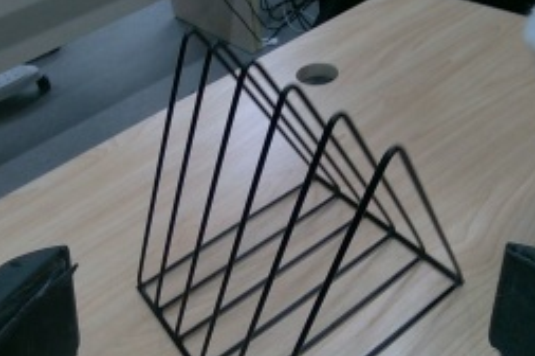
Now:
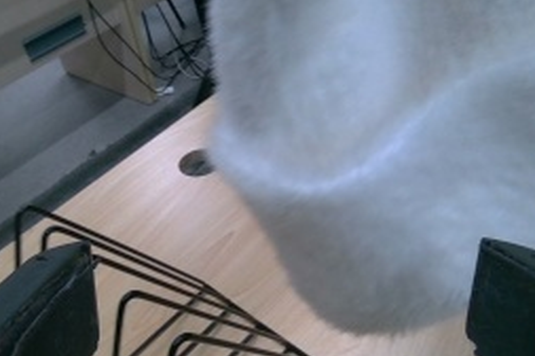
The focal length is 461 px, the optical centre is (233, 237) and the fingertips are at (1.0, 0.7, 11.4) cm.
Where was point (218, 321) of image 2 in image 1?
[337, 195]
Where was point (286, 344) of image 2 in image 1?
[390, 230]
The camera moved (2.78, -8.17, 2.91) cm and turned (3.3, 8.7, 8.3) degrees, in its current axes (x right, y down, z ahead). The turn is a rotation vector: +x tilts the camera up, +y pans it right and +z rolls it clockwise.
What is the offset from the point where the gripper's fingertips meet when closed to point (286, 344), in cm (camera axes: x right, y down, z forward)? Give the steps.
In image 1: (390, 230)
Lens distortion: small
Corrected for the turn = (390, 230) rotated by (-3.3, -8.7, -8.3) degrees = (315, 239)
Disparity in y = 239 - 344 = -105 px
Pixels from centre = 239 - 237 = 2 px
Depth = (focal length · move down - pixels from centre · move ahead) / disparity = (461 · (-8.17) - 2 · 2.91) / (-105) = (-3766.37 - 5.82) / (-105) = -3772.19 / (-105) = 35.9 cm
Right of the camera = (x - centre x) · depth / focal length = (286 - 233) · 35.9 / 461 = 4.1 cm
Down from the camera = (y - centre y) · depth / focal length = (344 - 237) · 35.9 / 461 = 8.3 cm
From the fingertips = (right, down, depth) - fingertips = (4.1, 8.3, 35.9) - (1.0, 0.7, 11.4) = (3.1, 7.6, 24.5) cm
Is that point where the fingertips would close? no
